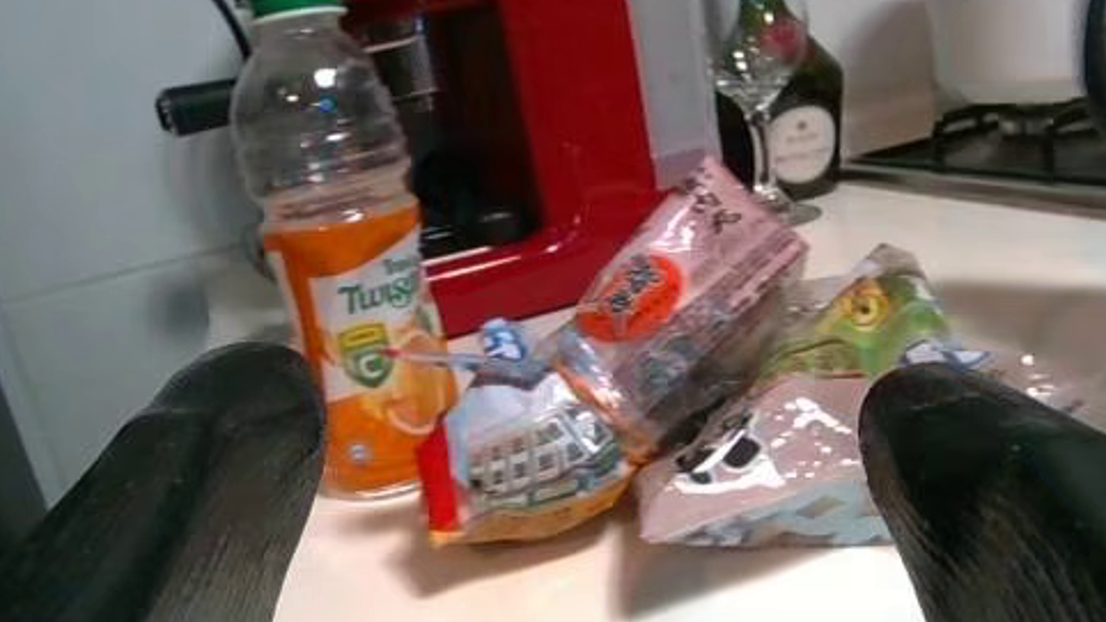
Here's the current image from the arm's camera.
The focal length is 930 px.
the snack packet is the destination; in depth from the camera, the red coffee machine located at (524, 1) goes closer
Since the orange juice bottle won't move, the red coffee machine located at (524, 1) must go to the left in the image to meet it.
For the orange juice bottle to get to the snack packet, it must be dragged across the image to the right.
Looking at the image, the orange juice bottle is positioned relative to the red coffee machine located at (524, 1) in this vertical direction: down.
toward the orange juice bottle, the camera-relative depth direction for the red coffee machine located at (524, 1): closer
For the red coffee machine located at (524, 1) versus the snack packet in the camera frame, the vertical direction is up.
